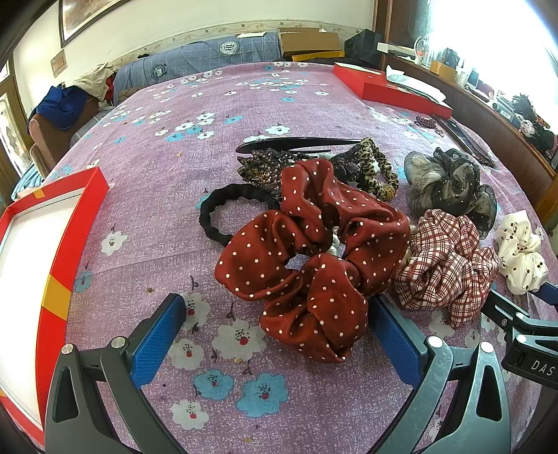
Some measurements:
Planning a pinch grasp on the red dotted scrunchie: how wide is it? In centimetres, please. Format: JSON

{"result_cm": 6.6}

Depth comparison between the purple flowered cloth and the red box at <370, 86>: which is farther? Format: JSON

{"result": "red box"}

